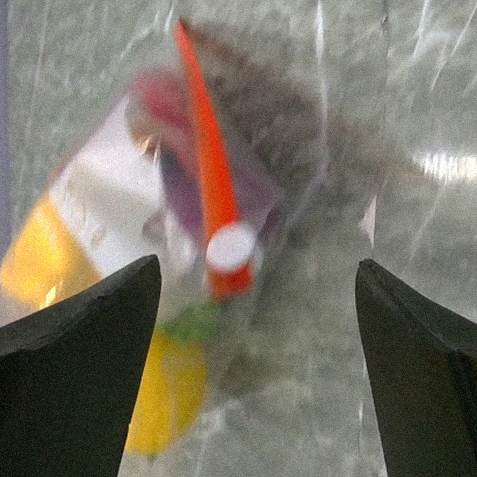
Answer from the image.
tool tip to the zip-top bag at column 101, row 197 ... 7.6 cm
